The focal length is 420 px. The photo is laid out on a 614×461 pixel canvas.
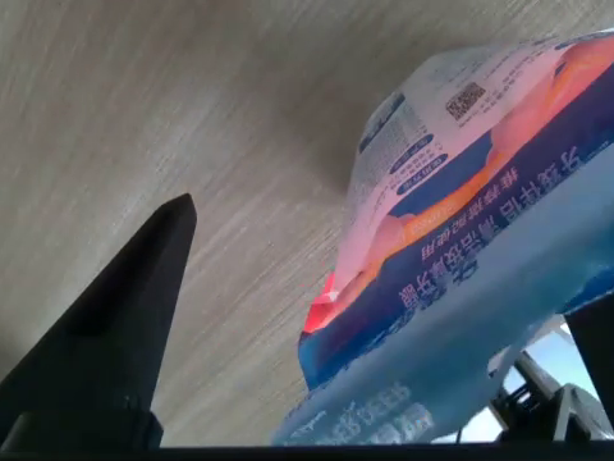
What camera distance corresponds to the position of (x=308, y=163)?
232 millimetres

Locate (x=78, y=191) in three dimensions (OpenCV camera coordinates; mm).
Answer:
(-139, -24, 261)

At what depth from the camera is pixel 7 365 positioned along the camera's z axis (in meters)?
0.337

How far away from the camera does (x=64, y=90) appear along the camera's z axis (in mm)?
237

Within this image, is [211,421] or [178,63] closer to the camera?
[178,63]

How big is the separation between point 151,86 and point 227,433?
255 mm

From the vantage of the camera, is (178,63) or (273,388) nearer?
(178,63)

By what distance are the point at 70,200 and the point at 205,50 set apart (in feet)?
0.422

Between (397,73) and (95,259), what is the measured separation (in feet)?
0.719

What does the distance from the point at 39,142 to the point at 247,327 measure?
168 mm

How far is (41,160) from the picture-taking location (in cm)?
25.7

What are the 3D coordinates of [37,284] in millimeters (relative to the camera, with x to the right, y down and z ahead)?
(-185, 38, 296)

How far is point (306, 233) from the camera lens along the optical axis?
0.817 ft

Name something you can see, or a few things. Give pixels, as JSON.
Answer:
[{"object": "packet", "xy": [517, 219]}]

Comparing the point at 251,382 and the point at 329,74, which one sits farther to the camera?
the point at 251,382

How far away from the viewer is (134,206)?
0.259m

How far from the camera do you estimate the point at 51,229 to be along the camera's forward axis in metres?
0.276

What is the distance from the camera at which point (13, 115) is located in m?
0.248
